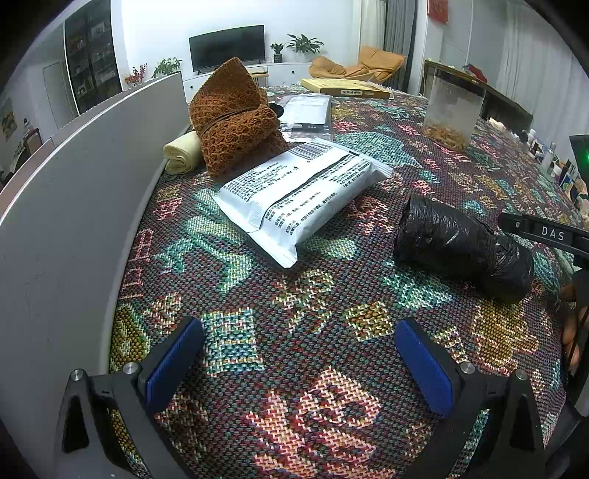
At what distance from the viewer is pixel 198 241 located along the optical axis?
14.7cm

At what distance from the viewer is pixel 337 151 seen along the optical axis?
0.568ft

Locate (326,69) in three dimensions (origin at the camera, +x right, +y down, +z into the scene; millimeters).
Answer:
(267, -1719, 1599)

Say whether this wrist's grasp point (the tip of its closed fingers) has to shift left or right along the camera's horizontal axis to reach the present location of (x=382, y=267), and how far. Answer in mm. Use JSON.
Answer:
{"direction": "right", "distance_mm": 53}

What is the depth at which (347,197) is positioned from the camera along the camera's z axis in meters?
0.149

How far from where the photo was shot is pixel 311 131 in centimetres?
25.1

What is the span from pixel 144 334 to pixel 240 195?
0.351 ft

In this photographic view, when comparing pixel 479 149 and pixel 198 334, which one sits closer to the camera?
pixel 198 334

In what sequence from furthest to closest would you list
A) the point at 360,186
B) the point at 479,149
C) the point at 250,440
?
1. the point at 479,149
2. the point at 360,186
3. the point at 250,440

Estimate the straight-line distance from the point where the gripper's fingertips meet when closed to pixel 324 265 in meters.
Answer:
0.033

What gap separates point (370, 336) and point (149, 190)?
22.0cm

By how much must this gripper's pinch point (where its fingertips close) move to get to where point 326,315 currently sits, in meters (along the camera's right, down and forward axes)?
(0.015, -0.002, -0.014)

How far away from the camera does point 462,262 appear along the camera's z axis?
0.112 metres

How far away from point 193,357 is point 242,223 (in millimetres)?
83

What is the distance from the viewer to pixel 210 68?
73.04 inches

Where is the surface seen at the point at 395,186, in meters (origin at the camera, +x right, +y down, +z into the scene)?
(0.090, -0.061, 0.188)

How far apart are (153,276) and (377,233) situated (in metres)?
0.157

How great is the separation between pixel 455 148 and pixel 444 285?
0.866 ft

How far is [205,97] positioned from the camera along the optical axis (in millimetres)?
166

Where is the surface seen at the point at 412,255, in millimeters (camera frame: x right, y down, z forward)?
(68, 1, 124)

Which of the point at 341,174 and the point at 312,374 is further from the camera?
the point at 341,174

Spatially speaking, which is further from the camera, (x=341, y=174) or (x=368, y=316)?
(x=341, y=174)

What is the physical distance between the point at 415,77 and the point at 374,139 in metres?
2.573

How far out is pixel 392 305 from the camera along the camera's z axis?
0.392 feet

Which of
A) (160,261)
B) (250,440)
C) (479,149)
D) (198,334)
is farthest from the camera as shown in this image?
(479,149)

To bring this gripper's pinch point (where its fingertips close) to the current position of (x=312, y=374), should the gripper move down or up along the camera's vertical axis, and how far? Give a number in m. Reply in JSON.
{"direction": "down", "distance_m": 0.023}

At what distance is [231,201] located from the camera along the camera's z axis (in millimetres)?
147
